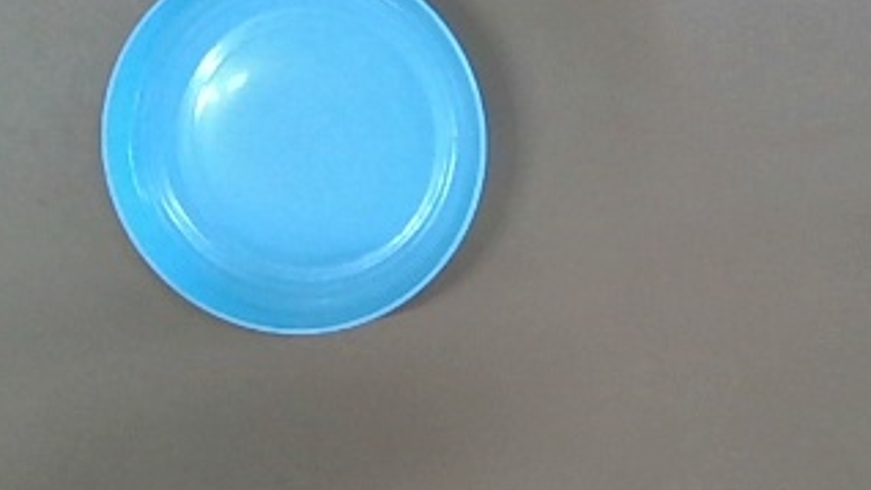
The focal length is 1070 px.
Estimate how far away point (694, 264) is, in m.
0.556
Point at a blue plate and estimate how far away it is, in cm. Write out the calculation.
Pixel: (291, 121)
Edge pixels: (102, 140), (483, 140)
Span in pixels = 483 − 102 = 381 px
Physical span ≈ 19.6 cm
Distance from the camera = focal length × physical span / span in pixels = 1070 × 19.6 / 381 = 55.0 cm
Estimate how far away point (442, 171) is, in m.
0.552
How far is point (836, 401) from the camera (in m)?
0.558
